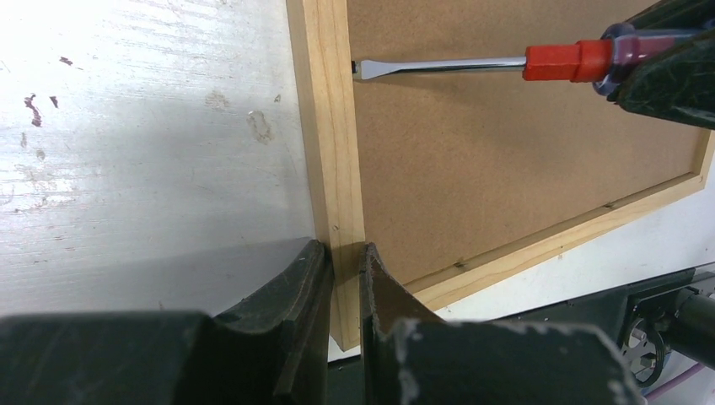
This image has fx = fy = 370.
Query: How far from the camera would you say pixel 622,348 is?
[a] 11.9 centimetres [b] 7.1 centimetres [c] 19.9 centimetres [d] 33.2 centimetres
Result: [d] 33.2 centimetres
